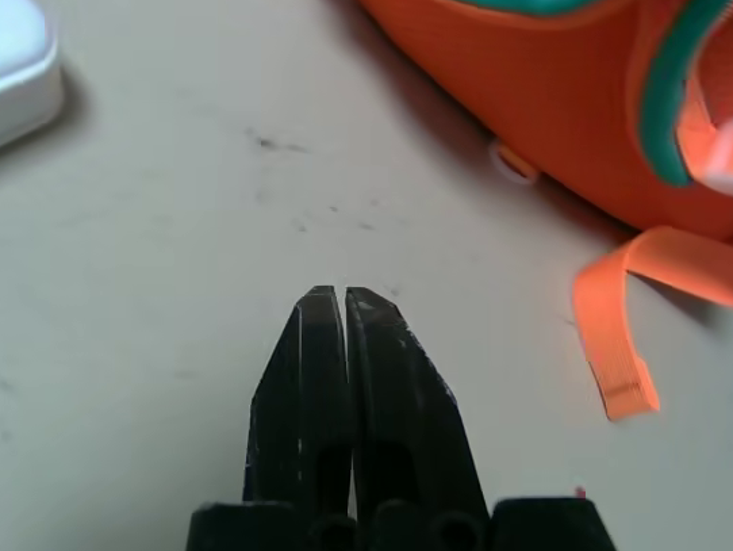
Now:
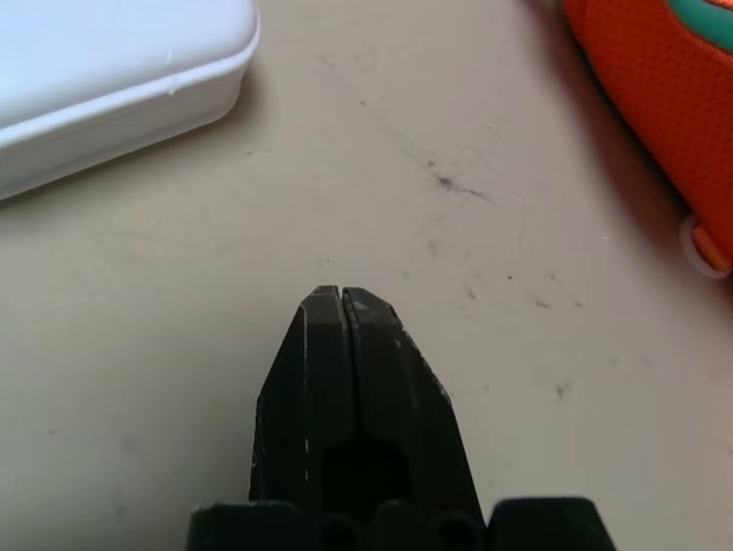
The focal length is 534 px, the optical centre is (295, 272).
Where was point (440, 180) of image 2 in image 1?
[261, 143]
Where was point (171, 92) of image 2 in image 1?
out of view
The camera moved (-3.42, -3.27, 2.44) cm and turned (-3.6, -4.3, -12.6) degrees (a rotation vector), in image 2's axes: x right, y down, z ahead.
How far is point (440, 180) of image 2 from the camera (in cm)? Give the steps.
Match in image 1: (261, 143)
Lens distortion: small
Without the rotation = (261, 143) rotated by (3.6, 4.3, 12.6) degrees = (334, 107)
Disparity in x = 334 - 440 = -106 px
Pixels from centre = 334 - 295 = 39 px
Depth = (focal length × move right - pixels from centre × move ahead) / disparity = (534 × (-3.42) - 39 × 2.44) / (-106) = (-1826.28 - 95.16) / (-106) = -1921.44 / (-106) = 18.1 cm
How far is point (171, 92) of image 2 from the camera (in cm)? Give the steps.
Match in image 1: out of view, so can't triangulate
Estimated depth ≈ 13.2 cm
